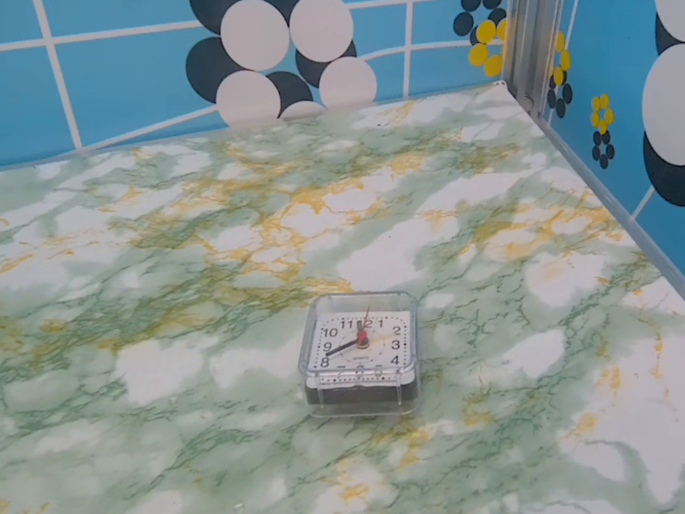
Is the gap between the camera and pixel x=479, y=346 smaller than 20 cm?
no
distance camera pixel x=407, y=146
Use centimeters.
Estimated at 44.5 cm.
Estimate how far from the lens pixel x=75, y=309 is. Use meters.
Roughly 0.348 m.
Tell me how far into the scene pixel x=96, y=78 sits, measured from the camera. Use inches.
18.7 in from the camera.
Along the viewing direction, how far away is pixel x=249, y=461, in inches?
It's 10.5 in away.
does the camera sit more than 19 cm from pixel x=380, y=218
yes
